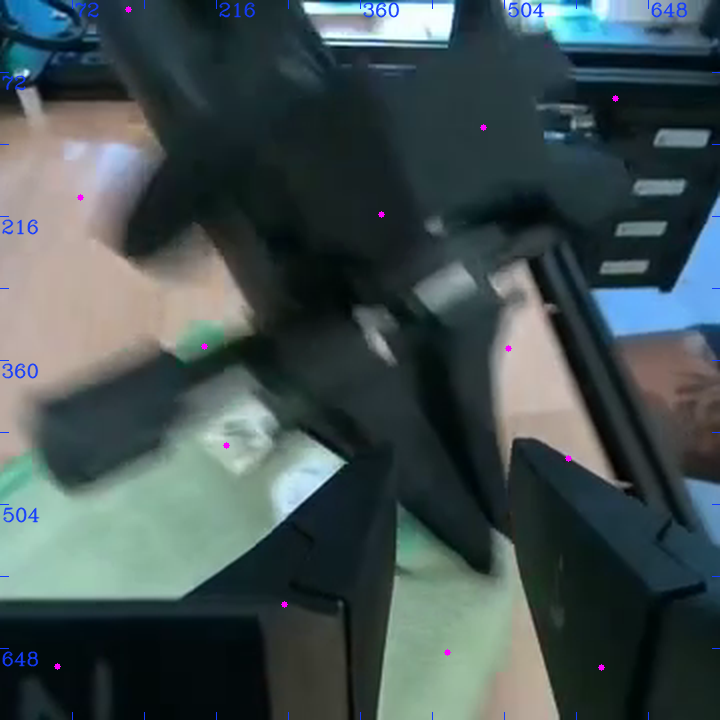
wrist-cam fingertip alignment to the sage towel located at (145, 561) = 9.8 cm left, then 9.0 cm down.
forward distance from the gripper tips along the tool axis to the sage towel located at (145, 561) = 9.7 cm.
